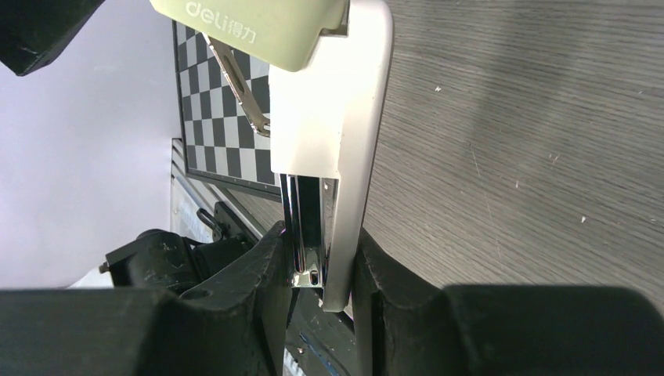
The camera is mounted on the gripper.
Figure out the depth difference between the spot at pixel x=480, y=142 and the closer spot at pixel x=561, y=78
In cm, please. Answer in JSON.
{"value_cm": 3.4}
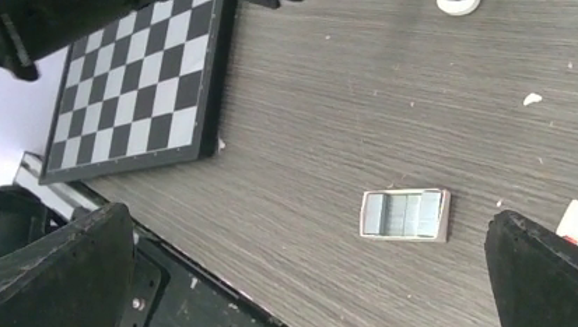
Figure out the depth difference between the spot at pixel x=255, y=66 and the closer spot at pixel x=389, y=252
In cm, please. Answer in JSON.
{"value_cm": 14.7}
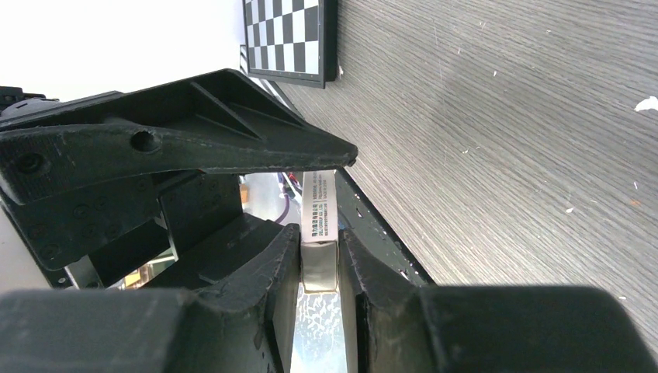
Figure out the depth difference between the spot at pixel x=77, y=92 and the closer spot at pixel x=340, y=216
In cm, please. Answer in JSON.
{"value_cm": 18.1}
